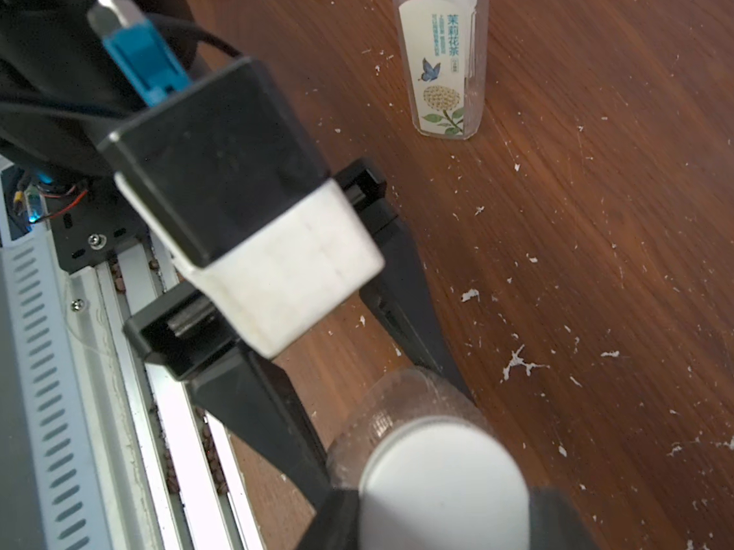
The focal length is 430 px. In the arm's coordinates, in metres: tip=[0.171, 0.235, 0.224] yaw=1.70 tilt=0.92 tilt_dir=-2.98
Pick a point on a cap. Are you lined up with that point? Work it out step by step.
Cap: at (446, 538)
Where the gripper would land if it went straight down: (427, 513)
Offset right in the image: about 0.004 m
Offset up in the image: about -0.003 m
Image right, in the arm's axes = (cos(yaw), sin(yaw)) = (cos(1.70), sin(1.70)) = (-0.129, 0.992)
Image up, in the arm's axes = (-sin(yaw), cos(yaw)) = (-0.992, -0.129)
Move = offset right * image right + offset up * image up = 0.004 * (-0.129, 0.992) + (-0.003) * (-0.992, -0.129) = (0.002, 0.004) m
Target = tip + move = (0.171, 0.235) + (0.002, 0.004) = (0.173, 0.239) m
Length of the move = sqrt(0.002^2 + 0.004^2) = 0.004 m
Lined up (within 0.02 m)? 0.004 < 0.02, so yes
